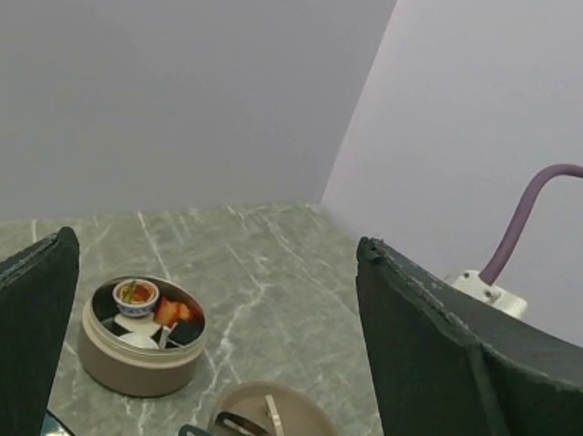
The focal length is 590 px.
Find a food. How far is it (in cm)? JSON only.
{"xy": [148, 306], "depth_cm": 54.7}
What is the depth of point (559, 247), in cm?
75.0
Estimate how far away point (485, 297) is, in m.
0.308
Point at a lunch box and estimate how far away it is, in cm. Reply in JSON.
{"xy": [136, 372], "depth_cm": 49.1}
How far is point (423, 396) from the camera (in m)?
0.096
